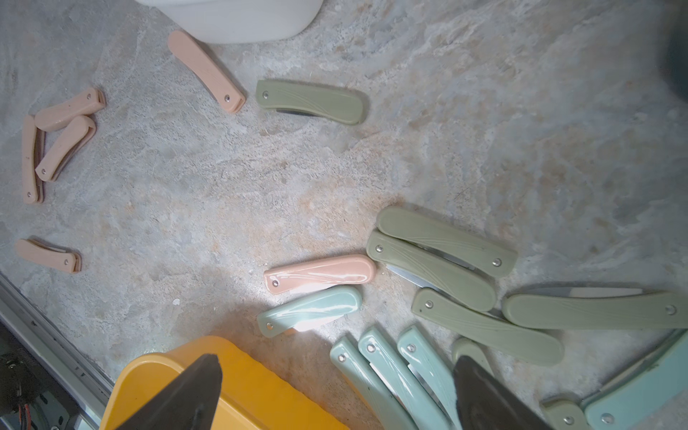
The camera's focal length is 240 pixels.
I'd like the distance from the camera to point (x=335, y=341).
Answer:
Roughly 21.4 centimetres.
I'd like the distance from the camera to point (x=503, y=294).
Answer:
Roughly 18.2 centimetres.
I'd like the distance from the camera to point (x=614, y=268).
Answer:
Roughly 16.4 centimetres.
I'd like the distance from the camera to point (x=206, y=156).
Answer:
Roughly 24.6 centimetres.
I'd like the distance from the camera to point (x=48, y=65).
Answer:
Roughly 30.2 centimetres.
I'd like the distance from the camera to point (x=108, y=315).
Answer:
Roughly 28.7 centimetres.
